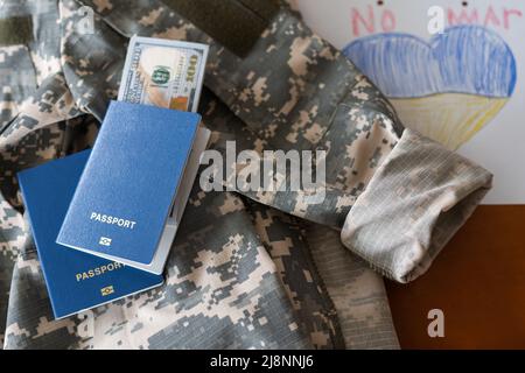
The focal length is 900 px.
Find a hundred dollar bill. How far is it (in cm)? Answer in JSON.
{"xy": [163, 72], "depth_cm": 74.5}
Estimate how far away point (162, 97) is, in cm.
74.2
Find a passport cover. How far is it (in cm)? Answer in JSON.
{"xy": [63, 261], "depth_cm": 71.7}
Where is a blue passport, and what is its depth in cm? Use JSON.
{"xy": [133, 185], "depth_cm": 71.2}
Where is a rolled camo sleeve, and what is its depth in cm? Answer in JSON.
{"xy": [413, 206], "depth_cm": 68.2}
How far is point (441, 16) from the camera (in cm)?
82.9
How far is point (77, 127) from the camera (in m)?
0.766
